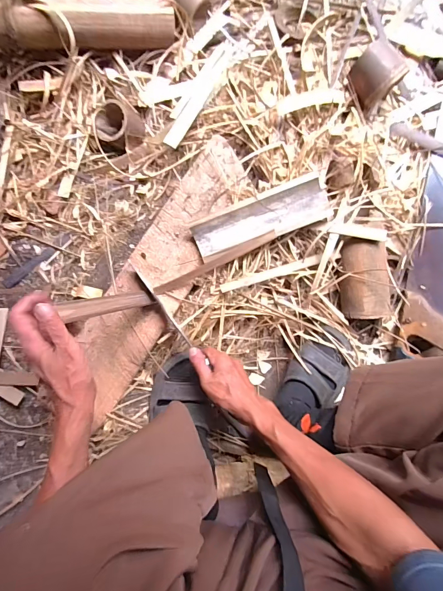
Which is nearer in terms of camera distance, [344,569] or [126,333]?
[344,569]

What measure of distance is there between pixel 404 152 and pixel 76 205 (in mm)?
627

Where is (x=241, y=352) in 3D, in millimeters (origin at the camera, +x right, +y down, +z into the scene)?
(37, 107, 641)

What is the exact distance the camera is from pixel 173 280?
0.591 metres

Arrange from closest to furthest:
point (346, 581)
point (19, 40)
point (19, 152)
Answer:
point (346, 581) → point (19, 40) → point (19, 152)

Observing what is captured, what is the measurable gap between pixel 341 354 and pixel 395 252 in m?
0.220

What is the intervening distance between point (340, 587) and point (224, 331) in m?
0.380

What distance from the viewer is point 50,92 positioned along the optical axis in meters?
0.624

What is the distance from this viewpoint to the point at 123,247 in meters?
0.636

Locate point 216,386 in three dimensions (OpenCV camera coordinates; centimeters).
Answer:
(-0.7, 13.6, 51.0)

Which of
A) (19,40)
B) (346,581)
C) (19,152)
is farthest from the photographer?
(19,152)

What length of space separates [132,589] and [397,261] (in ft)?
2.124

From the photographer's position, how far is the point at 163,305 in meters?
0.594

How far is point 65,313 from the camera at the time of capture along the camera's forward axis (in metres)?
0.380

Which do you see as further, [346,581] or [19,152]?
[19,152]

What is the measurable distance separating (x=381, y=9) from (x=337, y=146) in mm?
277

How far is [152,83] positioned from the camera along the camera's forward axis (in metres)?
0.641

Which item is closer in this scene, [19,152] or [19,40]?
[19,40]

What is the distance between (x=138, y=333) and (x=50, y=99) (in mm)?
464

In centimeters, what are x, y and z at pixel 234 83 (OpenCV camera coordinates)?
(2.3, -38.3, 61.7)

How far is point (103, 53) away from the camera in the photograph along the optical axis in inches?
24.17

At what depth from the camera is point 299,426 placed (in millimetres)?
529

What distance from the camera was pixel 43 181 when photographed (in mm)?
620
